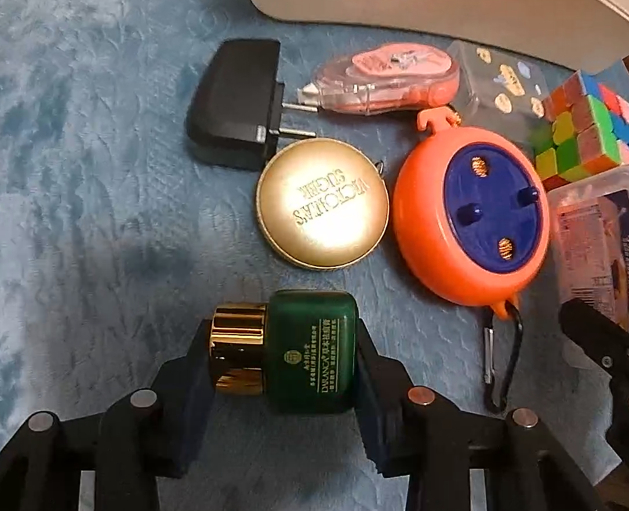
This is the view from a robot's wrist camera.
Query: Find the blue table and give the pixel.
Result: (47, 140)
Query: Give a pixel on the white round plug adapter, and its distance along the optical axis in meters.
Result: I can't find the white round plug adapter in this picture.
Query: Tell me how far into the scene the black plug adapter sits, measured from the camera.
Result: The camera is 0.127 m from the black plug adapter.
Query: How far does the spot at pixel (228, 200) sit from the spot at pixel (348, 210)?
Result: Looks like 0.050 m.
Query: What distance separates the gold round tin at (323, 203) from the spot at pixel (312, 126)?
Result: I'd say 0.044 m.
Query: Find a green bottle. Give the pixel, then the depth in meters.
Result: (311, 352), 0.092 m
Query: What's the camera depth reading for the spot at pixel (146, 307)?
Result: Around 0.132 m.
